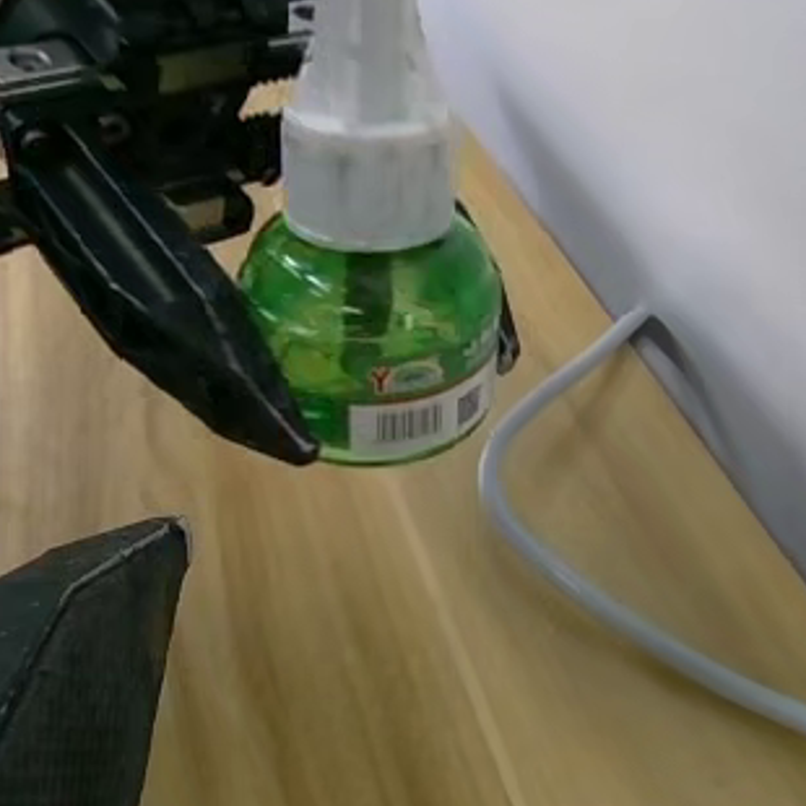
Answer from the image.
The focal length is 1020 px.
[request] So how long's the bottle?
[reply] Around 6.4 cm
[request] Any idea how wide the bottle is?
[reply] Around 3.2 cm
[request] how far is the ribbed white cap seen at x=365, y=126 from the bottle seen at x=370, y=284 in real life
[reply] Around 2.4 cm
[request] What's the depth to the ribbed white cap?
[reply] Around 14.6 cm
